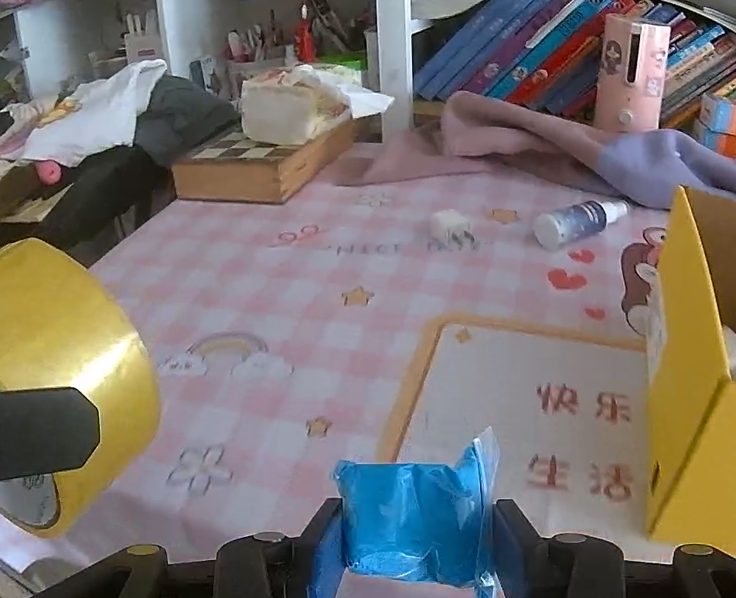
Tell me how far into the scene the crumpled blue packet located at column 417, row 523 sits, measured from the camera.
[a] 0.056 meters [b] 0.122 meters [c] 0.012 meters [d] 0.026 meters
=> b
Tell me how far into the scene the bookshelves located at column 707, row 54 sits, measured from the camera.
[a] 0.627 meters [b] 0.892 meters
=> a
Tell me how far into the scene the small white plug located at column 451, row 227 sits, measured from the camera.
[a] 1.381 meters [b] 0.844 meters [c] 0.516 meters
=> c
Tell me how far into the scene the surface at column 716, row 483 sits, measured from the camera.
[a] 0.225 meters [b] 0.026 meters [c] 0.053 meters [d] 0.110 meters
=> a
